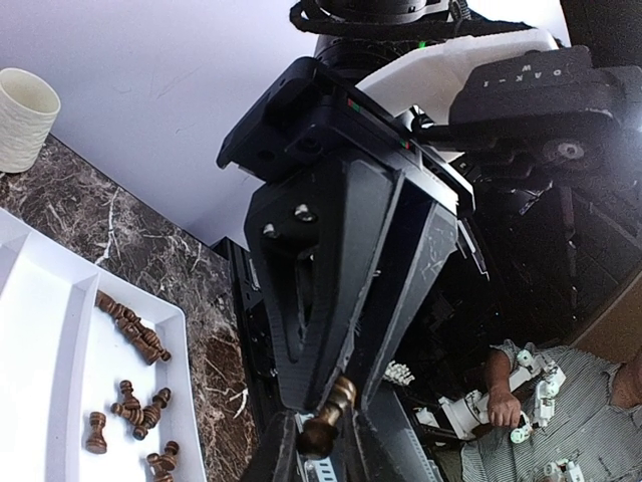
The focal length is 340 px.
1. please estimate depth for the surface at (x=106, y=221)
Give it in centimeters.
39.4 centimeters
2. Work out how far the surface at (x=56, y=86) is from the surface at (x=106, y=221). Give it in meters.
0.264 meters
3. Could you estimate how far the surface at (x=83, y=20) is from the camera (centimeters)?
37.0 centimeters
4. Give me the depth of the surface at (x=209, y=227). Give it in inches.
25.2 inches
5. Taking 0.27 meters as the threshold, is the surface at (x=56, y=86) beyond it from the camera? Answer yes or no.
yes
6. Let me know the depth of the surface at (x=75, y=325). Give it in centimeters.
25.5 centimeters
